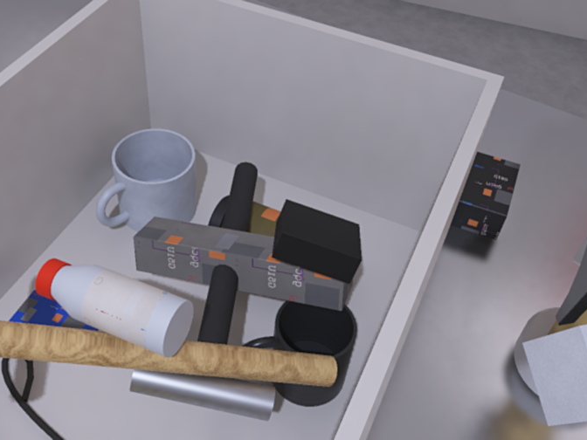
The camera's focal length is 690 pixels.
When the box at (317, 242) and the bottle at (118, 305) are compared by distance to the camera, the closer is the bottle.
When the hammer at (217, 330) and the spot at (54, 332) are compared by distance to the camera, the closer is the spot at (54, 332).
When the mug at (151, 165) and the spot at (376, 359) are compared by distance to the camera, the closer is the spot at (376, 359).
